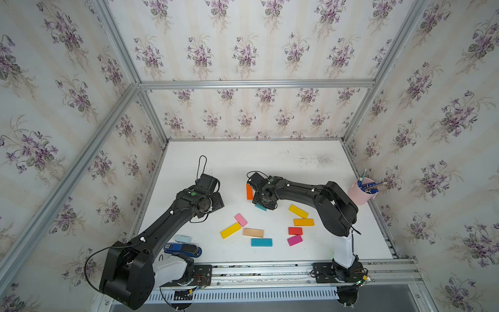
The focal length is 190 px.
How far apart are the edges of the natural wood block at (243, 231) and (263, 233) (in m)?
0.09
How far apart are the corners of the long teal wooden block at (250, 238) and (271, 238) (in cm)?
9.3
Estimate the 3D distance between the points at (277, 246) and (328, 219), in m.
0.39
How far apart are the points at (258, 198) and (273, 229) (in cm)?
16.2
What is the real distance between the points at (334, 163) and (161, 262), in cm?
97.6
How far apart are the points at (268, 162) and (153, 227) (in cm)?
74.1
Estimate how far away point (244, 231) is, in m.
0.86
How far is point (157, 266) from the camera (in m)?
0.52
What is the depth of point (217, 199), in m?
0.76
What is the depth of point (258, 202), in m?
0.85
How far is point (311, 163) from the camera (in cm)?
111.9
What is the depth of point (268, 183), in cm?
70.5
